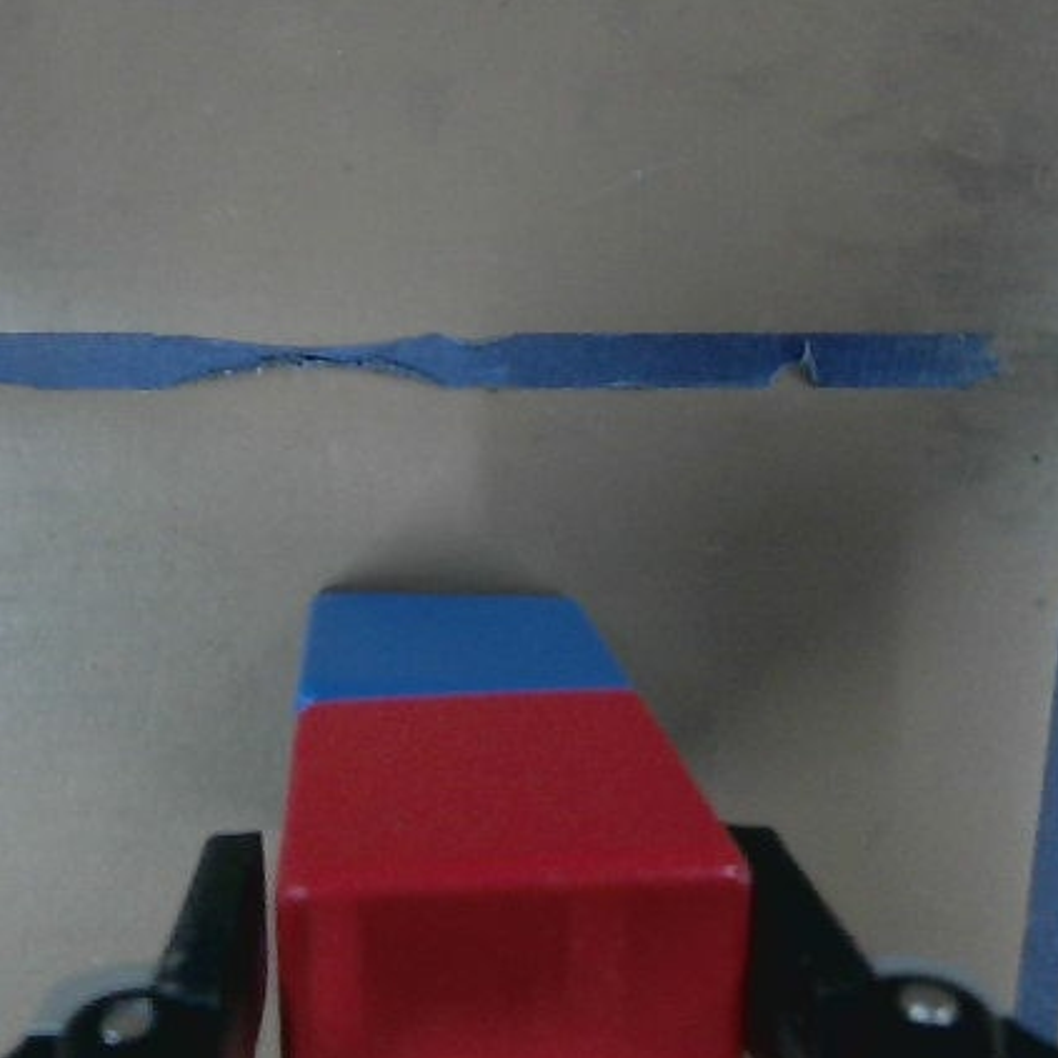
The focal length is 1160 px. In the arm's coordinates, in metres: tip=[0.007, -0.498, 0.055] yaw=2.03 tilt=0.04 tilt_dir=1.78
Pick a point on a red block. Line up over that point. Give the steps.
Red block: pixel (511, 889)
Spot straight below the gripper: (488, 888)
Error right in the picture: about -0.001 m
Error up in the picture: about 0.017 m
Picture right, in the arm's axes = (cos(yaw), sin(yaw)) = (cos(2.03), sin(2.03)) = (-0.443, 0.896)
Picture up, in the arm's axes = (-sin(yaw), cos(yaw)) = (-0.896, -0.443)
Move = error right * picture right + error up * picture up = -0.001 * (-0.443, 0.896) + 0.017 * (-0.896, -0.443) = (-0.015, -0.008) m
Goal = tip + move = (0.007, -0.498) + (-0.015, -0.008) = (-0.008, -0.506) m
Distance to move = sqrt((-0.015)^2 + (-0.008)^2) = 0.017 m
Lined up before the move (within 0.02 m)? 0.017 < 0.02, so yes
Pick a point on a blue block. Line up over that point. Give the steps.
Blue block: pixel (378, 646)
Spot straight below the gripper: (488, 888)
Error right in the picture: about -0.014 m
Error up in the picture: about 0.027 m
Picture right, in the arm's axes = (cos(yaw), sin(yaw)) = (cos(2.03), sin(2.03)) = (-0.443, 0.896)
Picture up, in the arm's axes = (-sin(yaw), cos(yaw)) = (-0.896, -0.443)
Move = error right * picture right + error up * picture up = -0.014 * (-0.443, 0.896) + 0.027 * (-0.896, -0.443) = (-0.018, -0.025) m
Goal = tip + move = (0.007, -0.498) + (-0.018, -0.025) = (-0.011, -0.523) m
Distance to move = sqrt((-0.018)^2 + (-0.025)^2) = 0.031 m
Lined up before the move (within 0.02 m)? 0.031 >= 0.02, so no
